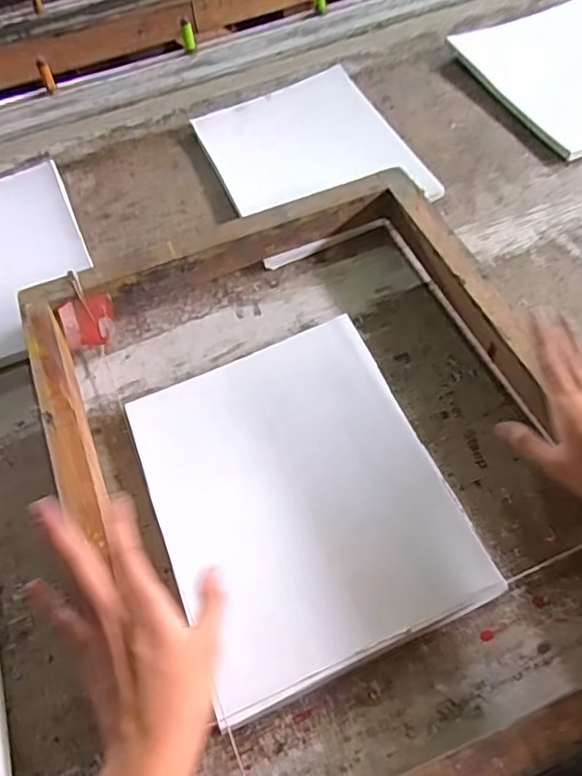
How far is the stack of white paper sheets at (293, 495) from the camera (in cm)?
48.6
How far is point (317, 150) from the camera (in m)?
0.700
